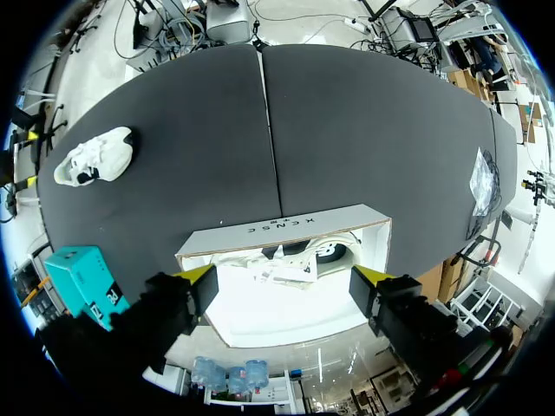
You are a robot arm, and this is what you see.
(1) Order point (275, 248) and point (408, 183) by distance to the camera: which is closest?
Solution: point (275, 248)
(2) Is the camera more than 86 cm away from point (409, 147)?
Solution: no
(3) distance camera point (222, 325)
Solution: roughly 35.1 cm
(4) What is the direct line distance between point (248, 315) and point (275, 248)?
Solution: roughly 24.9 cm
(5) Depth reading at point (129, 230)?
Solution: roughly 33.6 cm
